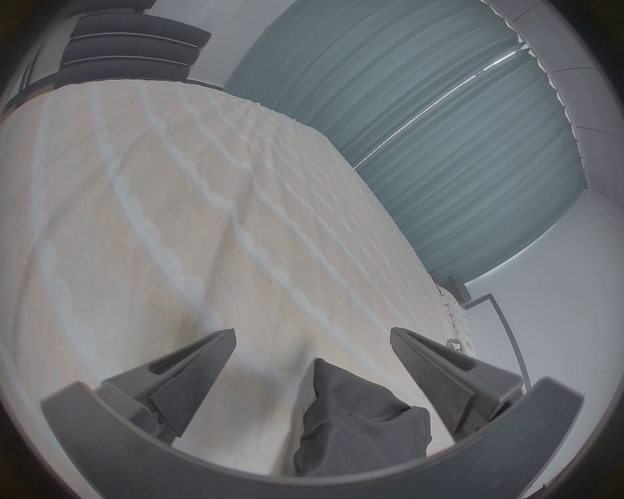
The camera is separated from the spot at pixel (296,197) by 10.8 inches.
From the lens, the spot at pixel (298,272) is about 7.4 inches away.
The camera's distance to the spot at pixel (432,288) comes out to 38.1 inches.
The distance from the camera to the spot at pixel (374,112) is 41.9 inches.
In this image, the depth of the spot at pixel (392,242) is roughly 25.8 inches.
